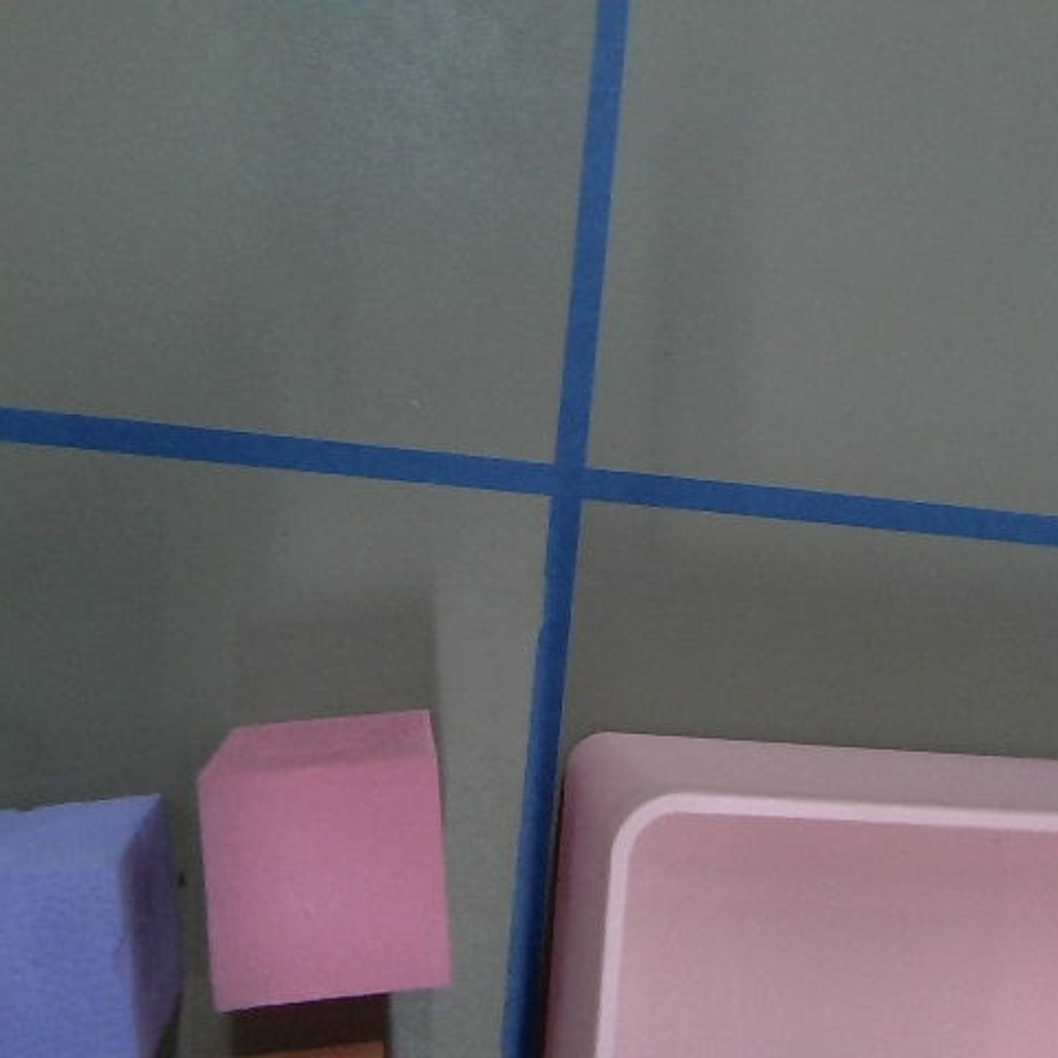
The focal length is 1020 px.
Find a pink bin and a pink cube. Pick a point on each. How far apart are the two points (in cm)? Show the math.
Pink bin: at (768, 902), depth ~ 32.1 cm
Pink cube: at (318, 810), depth ~ 25.9 cm
Offset across the image ~ 13.9 cm
Depth offset = 32.1 - 25.9 = 6.2 cm
Total distance = sqrt(offset across the image**2 + depth offset**2) = sqrt(13.9**2 + 6.2**2) = 15.2 cm
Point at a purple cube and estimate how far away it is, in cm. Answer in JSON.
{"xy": [29, 926], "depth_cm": 24.0}
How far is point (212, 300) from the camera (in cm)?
31.5
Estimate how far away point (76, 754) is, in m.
0.316
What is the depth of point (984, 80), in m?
0.322
